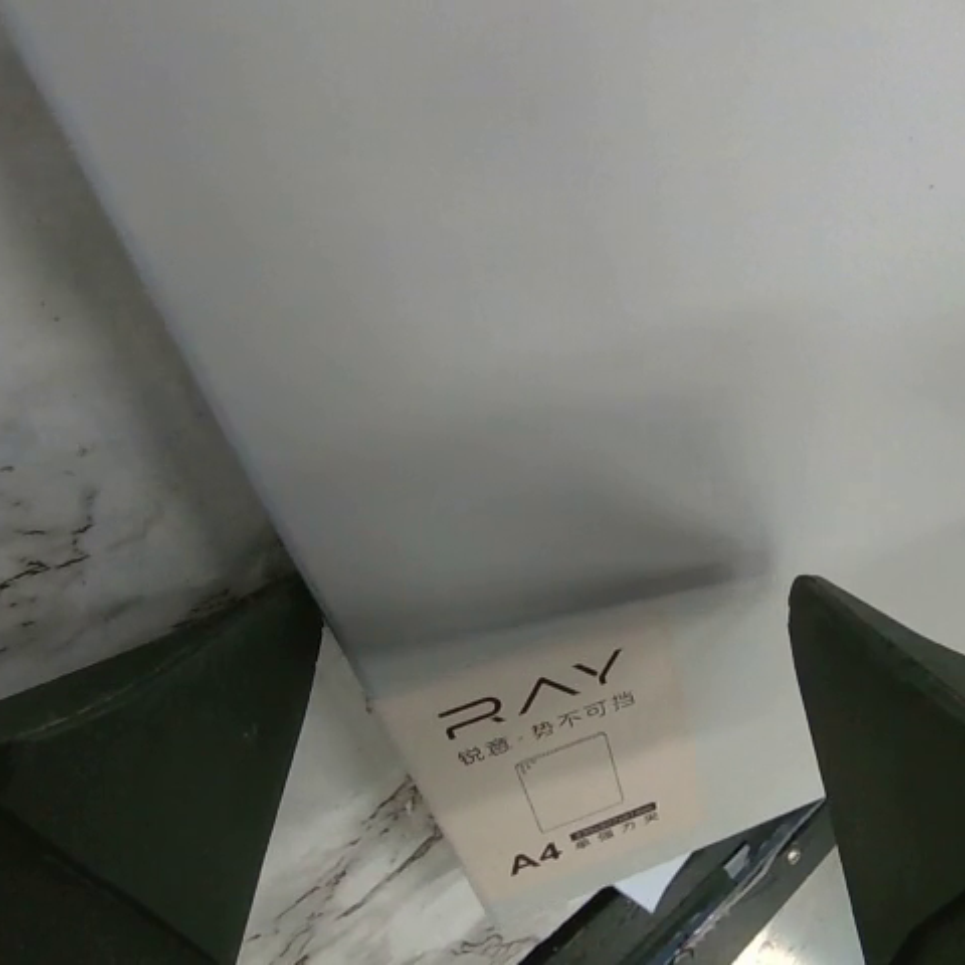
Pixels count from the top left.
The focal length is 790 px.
How long is a straight line from the fingertips to the folder at column 644, row 302 in metres? Tell me briefly. About 0.056 metres from the folder at column 644, row 302.
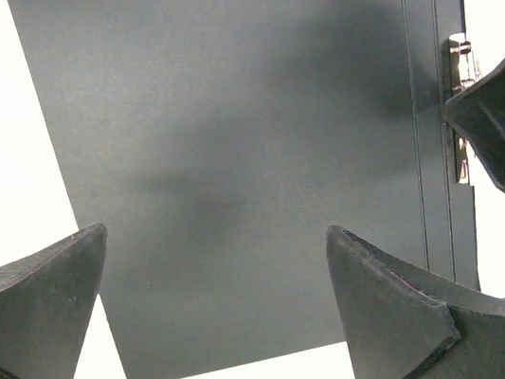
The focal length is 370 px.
How long is a straight line from the fingertips to the clip at column 456, row 61 in metres? Tell me briefly. About 0.201 metres from the clip at column 456, row 61.
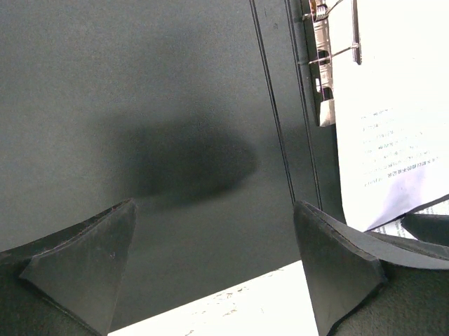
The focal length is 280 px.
How long is a straight line from the fingertips to the spine clip at column 324, row 70 in metres? Tell me briefly. About 0.103 metres from the spine clip at column 324, row 70.
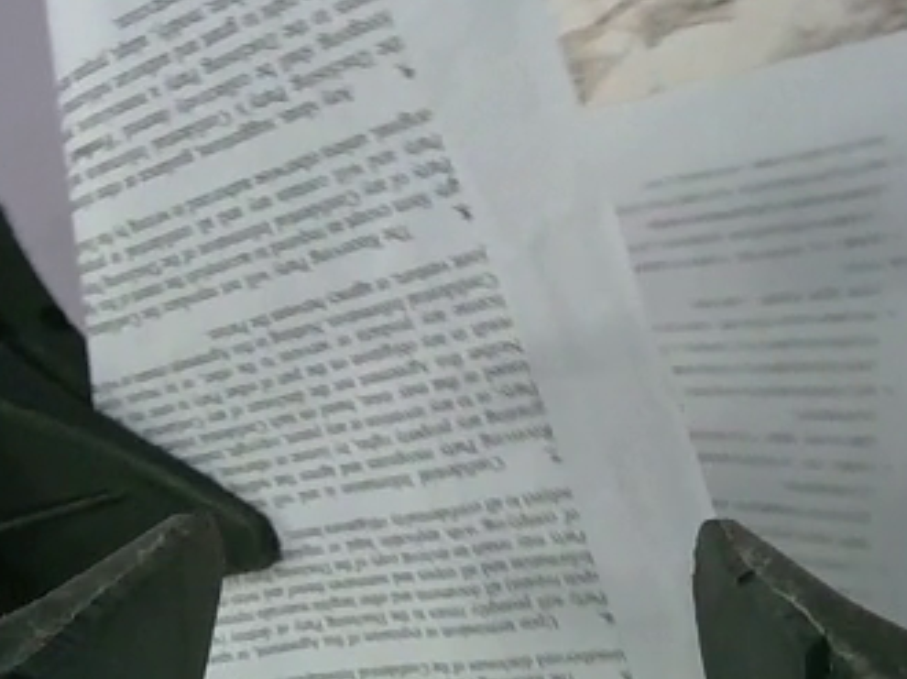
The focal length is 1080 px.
How long is a straight line from the fingertips to the held sheet at column 405, row 553 in metres? Tell me briefly. About 0.075 metres from the held sheet at column 405, row 553.
